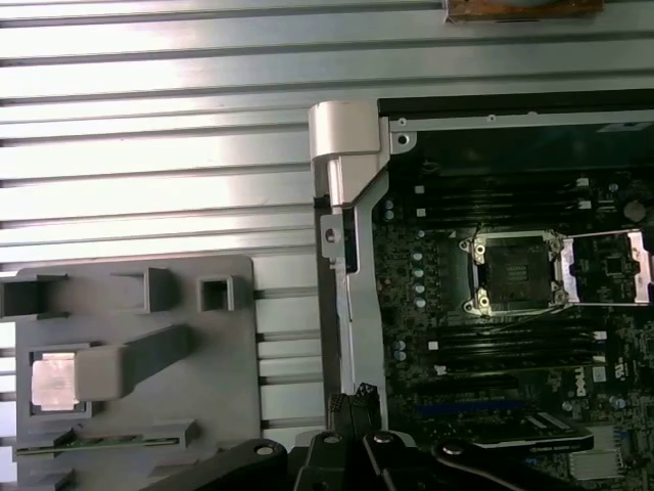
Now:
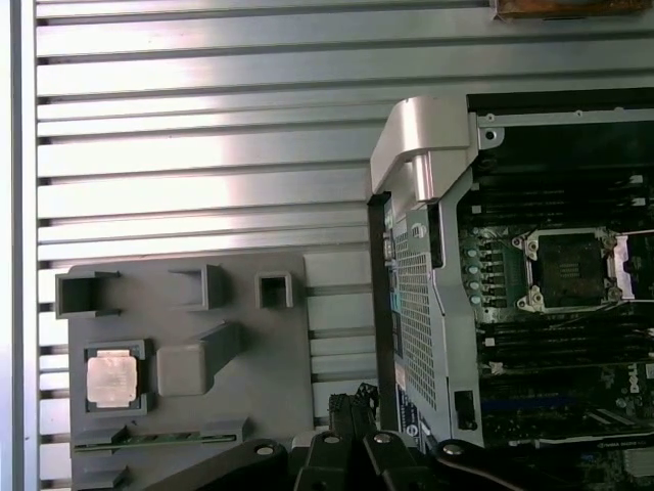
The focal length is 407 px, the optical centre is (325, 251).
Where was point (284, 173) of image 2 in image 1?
[234, 176]
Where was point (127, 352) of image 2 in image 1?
[72, 355]
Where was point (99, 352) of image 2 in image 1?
[44, 355]
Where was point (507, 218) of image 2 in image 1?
[455, 221]
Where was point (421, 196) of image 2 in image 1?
[335, 201]
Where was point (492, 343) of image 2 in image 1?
[435, 346]
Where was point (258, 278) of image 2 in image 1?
[199, 282]
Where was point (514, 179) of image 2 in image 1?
[462, 182]
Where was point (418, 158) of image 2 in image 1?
[332, 162]
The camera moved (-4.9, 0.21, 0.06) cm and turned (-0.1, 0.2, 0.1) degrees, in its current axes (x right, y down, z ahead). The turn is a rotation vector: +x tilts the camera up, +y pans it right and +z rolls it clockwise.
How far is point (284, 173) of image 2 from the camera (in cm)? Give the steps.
Same point in image 1: (234, 176)
Lens distortion: small
With the camera's turn undone = (234, 176) rotated by (0.1, -0.2, -0.1) degrees = (232, 175)
Parallax in x = 232 - 284 = -52 px
Pixels from centre = 232 - 325 = -93 px
Depth = (focal length * move right - pixels from centre * move ahead) / parallax = (407 * (-4.9) - (-93) * 0.06) / (-52) = (-1994.3 - (-5.58)) / (-52) = -1988.72 / (-52) = 38.2 cm
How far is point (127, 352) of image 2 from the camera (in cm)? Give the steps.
Same point in image 1: (72, 355)
Lens distortion: small
With the camera's turn undone = (72, 355) rotated by (0.1, -0.2, -0.1) degrees = (70, 355)
Parallax in x = 70 - 127 = -57 px
Pixels from centre = 70 - 325 = -255 px
Depth = (focal length * move right - pixels from centre * move ahead) / parallax = (407 * (-4.9) - (-255) * 0.06) / (-57) = (-1994.3 - (-15.3)) / (-57) = -1979 / (-57) = 34.7 cm
